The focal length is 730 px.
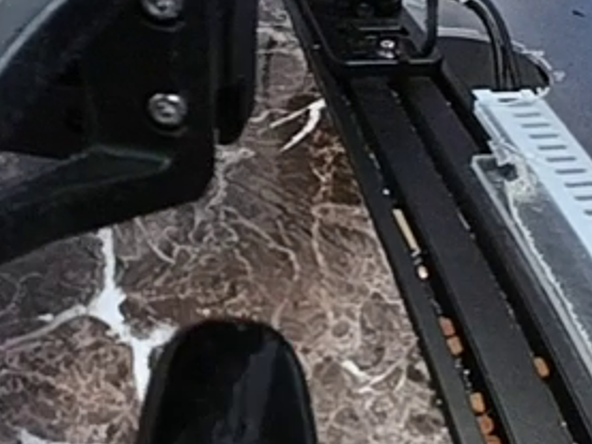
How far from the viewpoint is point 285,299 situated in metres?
0.278

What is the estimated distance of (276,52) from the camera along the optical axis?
0.449 m

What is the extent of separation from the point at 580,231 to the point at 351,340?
125 mm

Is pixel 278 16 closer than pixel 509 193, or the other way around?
pixel 509 193

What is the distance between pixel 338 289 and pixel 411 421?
0.067 metres

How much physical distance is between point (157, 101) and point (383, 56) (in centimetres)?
31.6

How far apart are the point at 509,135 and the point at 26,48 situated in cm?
32.3

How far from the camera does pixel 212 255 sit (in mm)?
296

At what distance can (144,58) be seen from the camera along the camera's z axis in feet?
0.415

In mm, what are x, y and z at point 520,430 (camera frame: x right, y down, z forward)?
(76, 70, 233)

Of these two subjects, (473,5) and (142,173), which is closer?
(142,173)

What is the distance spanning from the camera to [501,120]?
38.9cm

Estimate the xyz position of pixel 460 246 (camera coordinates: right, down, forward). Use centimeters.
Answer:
(7.0, 1.1, 30.7)

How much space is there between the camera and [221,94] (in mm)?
154

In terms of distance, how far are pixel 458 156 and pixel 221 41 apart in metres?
0.243

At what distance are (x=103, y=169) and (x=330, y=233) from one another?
0.621 ft

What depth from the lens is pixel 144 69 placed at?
128 mm

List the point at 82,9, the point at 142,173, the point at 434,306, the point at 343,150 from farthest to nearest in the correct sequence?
the point at 343,150
the point at 434,306
the point at 142,173
the point at 82,9

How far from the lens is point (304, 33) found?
47.1 centimetres

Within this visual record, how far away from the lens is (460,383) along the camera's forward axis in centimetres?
24.9

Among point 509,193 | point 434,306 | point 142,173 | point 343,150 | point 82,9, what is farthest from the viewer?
point 343,150

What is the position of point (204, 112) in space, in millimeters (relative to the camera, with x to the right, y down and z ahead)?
(-17, -21, 136)

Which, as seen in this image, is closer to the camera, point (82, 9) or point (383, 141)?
point (82, 9)
